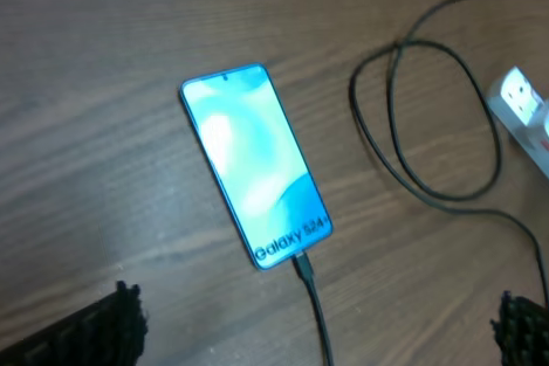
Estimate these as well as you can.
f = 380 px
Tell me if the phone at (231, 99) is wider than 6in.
No

